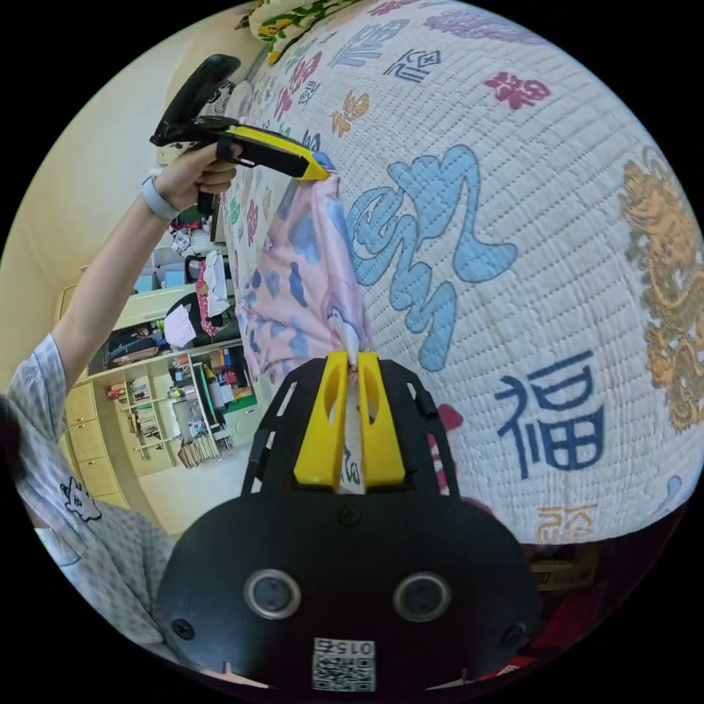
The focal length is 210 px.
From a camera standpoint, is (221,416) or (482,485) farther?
(221,416)

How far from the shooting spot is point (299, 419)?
0.08 meters

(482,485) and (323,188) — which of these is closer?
(482,485)

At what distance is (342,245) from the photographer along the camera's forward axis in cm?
17.4

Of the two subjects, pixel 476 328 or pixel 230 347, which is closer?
pixel 476 328

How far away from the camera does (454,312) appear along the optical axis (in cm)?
12.0

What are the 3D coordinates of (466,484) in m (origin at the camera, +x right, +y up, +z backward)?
(0.089, -0.101, -0.132)

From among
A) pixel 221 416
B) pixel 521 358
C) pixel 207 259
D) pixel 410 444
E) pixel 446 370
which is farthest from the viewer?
pixel 221 416

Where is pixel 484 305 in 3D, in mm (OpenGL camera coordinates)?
(76, 30, -104)

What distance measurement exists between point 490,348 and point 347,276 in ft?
0.42

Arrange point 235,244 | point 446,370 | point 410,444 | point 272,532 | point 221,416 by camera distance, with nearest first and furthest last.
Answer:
1. point 272,532
2. point 410,444
3. point 446,370
4. point 235,244
5. point 221,416

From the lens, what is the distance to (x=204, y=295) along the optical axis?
1.30m

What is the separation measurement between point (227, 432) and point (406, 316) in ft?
7.63

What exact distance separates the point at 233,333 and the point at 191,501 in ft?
6.79

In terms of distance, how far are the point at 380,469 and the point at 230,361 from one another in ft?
7.70

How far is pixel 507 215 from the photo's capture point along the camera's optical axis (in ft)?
0.26

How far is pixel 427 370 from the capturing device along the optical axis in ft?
0.47

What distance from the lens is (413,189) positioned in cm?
11.4

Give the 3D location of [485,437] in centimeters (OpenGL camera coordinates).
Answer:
(9.0, -5.5, -11.8)

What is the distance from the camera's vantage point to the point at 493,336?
0.341 ft

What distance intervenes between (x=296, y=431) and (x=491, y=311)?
0.386 ft

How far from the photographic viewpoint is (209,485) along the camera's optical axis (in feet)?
5.96

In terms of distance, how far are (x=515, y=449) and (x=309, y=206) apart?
0.973ft
